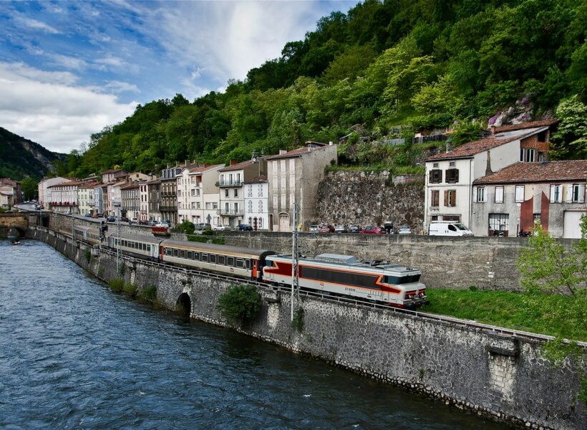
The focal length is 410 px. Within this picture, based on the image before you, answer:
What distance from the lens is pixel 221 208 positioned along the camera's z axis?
58031 millimetres

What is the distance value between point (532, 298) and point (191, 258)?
28859 mm

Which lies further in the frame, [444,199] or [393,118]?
[393,118]

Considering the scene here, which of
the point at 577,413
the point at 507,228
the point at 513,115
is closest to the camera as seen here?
the point at 577,413

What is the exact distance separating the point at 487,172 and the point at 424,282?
35.3ft

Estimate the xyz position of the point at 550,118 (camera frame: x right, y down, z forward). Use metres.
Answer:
(23.70, -8.89, 37.88)

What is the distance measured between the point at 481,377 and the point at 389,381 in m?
4.54

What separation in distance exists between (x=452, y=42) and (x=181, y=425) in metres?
57.3

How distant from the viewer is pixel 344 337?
22.3m

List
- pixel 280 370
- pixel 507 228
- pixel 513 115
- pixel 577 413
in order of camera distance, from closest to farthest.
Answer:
pixel 577 413, pixel 280 370, pixel 507 228, pixel 513 115

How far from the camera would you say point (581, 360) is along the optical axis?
15.2 metres

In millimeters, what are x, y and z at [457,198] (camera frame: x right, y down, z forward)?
(13219, -1354, 33000)

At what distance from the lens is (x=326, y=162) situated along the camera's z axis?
49.1 meters

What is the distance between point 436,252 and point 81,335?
25086 mm

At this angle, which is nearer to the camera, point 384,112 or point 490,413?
point 490,413

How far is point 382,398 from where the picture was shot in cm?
1895

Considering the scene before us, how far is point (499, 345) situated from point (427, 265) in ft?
40.9

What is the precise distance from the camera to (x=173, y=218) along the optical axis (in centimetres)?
7119

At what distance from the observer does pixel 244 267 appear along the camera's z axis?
3181 centimetres

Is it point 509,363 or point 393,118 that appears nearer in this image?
point 509,363

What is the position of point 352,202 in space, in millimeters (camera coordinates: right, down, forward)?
(6399, -1357, 44438)

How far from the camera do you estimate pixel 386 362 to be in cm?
2055

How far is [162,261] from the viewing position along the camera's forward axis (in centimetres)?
4216
